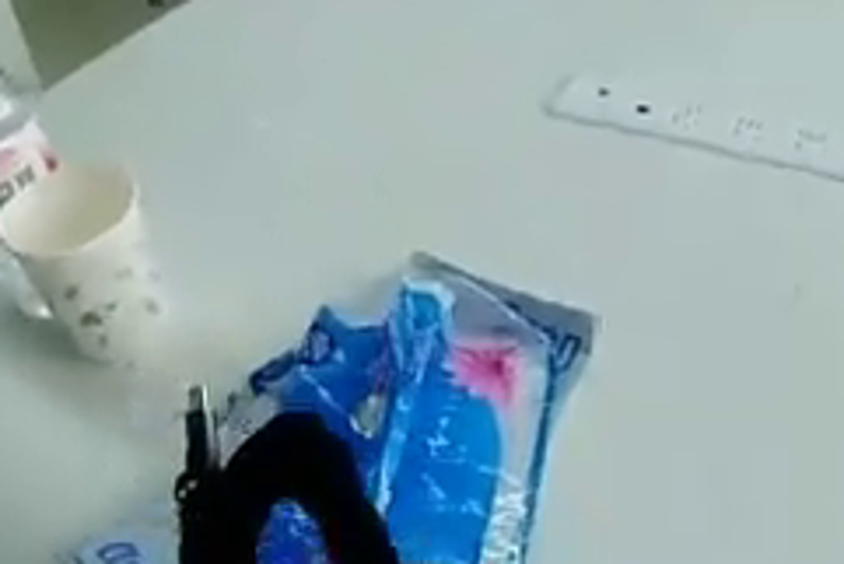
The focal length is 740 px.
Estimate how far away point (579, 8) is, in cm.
59.1
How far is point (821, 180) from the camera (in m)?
0.368
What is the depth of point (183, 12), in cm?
74.9
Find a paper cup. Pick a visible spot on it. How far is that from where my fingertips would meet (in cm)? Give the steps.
Where the fingertips would meet: pixel (407, 547), depth ~ 12.8 cm
Paper cup: pixel (120, 317), depth ~ 34.0 cm
Ahead = object depth - fingertip depth = 34.0 - 12.8 = 21.2 cm
Right of the fingertips ~ -11.8 cm
Down from the fingertips ~ -2.1 cm
Straight-line distance = sqrt(ahead**2 + right**2 + down**2) = sqrt(21.2**2 + (-11.8)**2 + (-2.1)**2) = 24.4 cm
